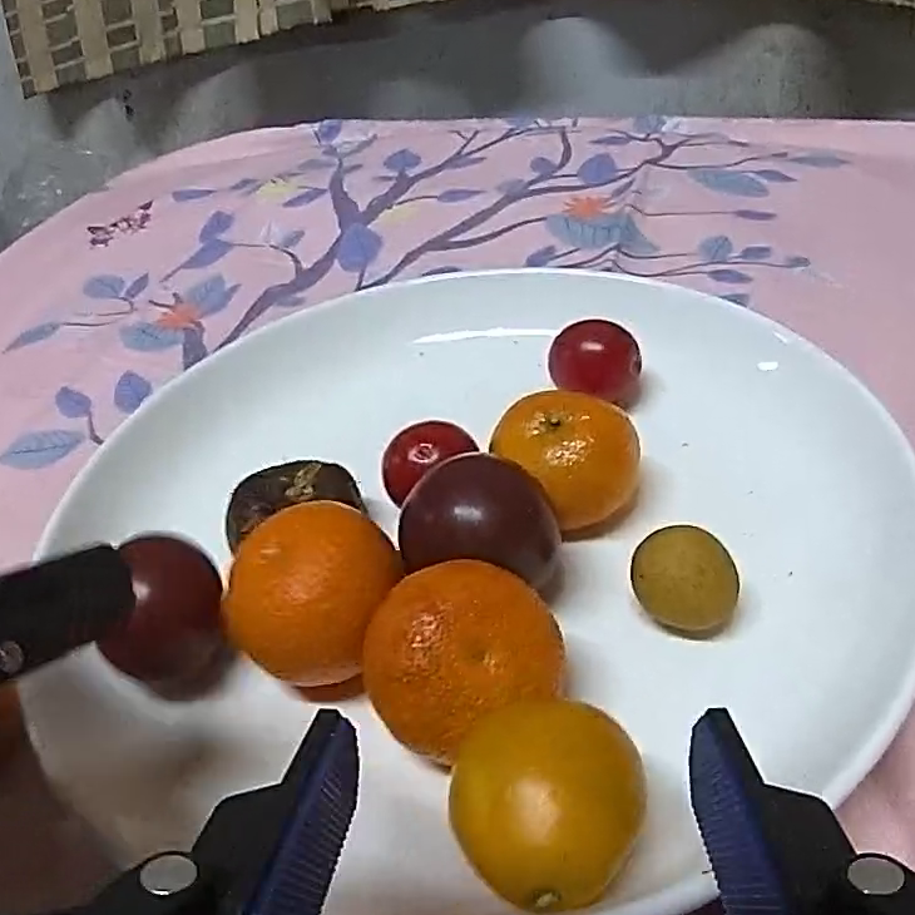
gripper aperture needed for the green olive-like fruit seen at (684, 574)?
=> 1.0 in
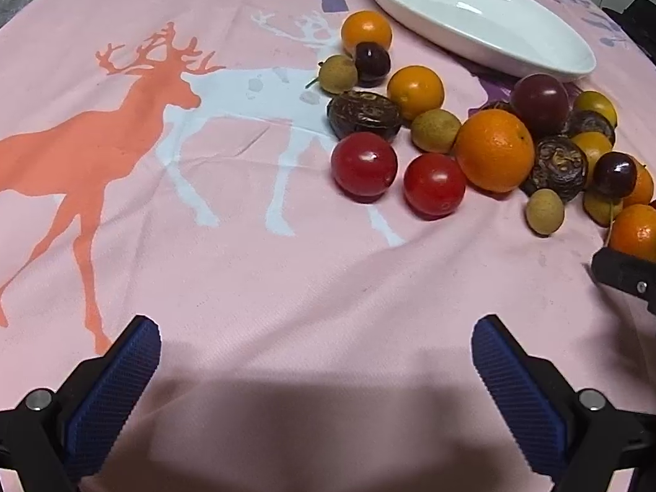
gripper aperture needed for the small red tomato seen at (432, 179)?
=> 1.2 in
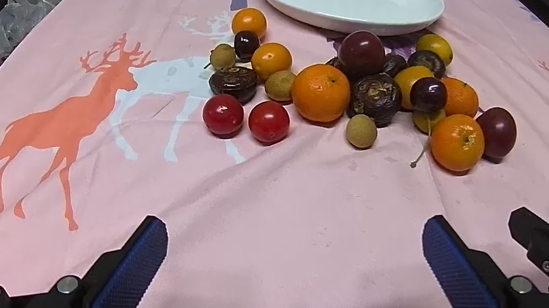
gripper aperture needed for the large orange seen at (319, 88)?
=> 1.7 in
